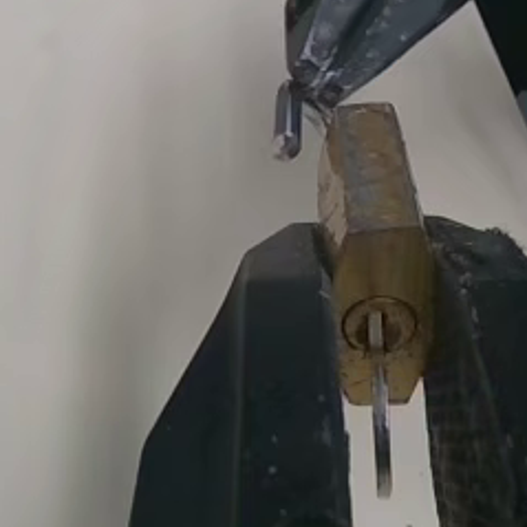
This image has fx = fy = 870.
**Question:** Estimate the actual length of the brass padlock at [371, 230]. Use m. Number only.
**Answer:** 0.036

**Question:** How far back from the lens is the brass padlock at [371, 230], in m? Number only.
**Answer:** 0.088

**Question:** How far does the camera sit from the small silver key at [380, 409], in m? Number only.
**Answer:** 0.091

